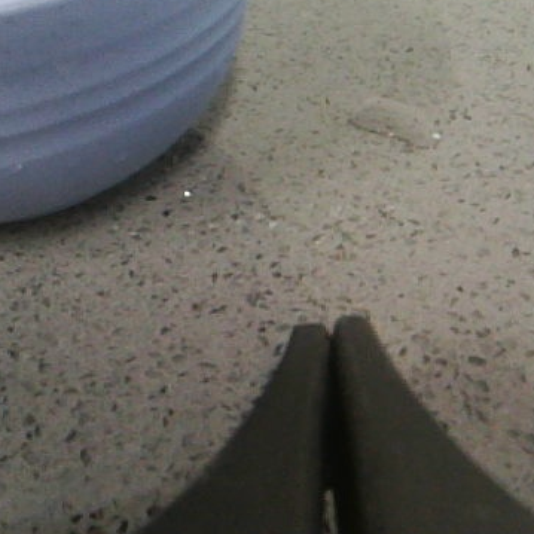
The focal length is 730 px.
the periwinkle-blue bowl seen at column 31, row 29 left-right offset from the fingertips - 5.4 cm left
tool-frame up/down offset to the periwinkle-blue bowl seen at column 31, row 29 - 5.0 cm up
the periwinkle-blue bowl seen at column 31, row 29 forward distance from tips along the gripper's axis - 3.2 cm
